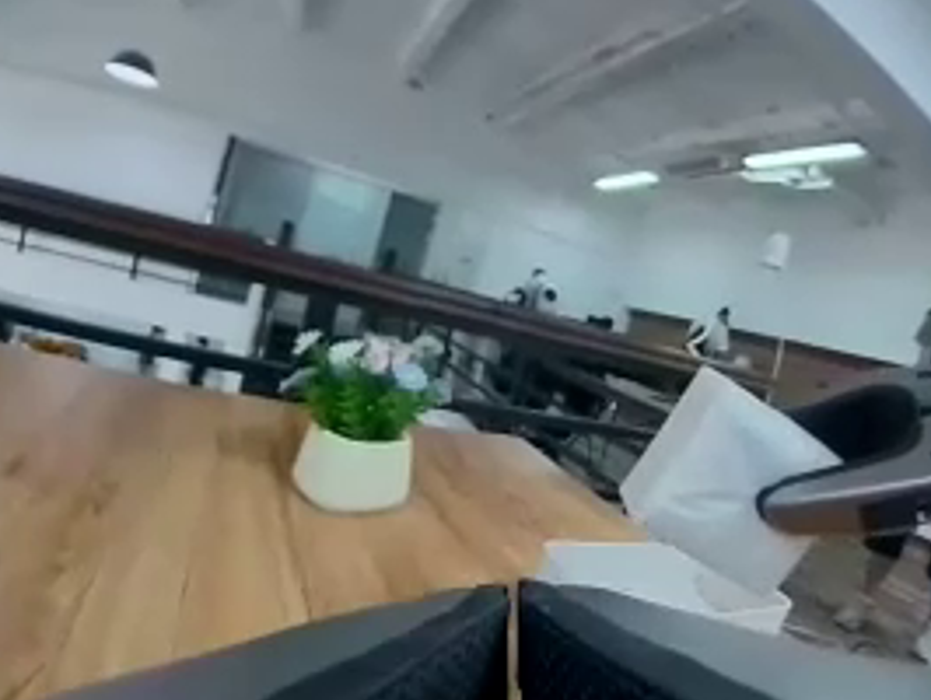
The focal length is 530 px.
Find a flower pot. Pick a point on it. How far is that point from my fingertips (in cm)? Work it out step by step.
Where the fingertips would meet: at (532, 560), depth ≈ 11.0 cm
Flower pot: at (344, 474), depth ≈ 53.0 cm
Ahead = object depth - fingertip depth = 53.0 - 11.0 = 42.0 cm
Right of the fingertips ≈ -16.6 cm
Down from the fingertips ≈ 11.1 cm
Straight-line distance = √(ahead² + right² + down²) = √(42.0² + (-16.6)² + 11.1²) = 46.5 cm
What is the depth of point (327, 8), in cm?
545.9
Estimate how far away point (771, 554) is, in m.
0.25
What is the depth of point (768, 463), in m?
0.25
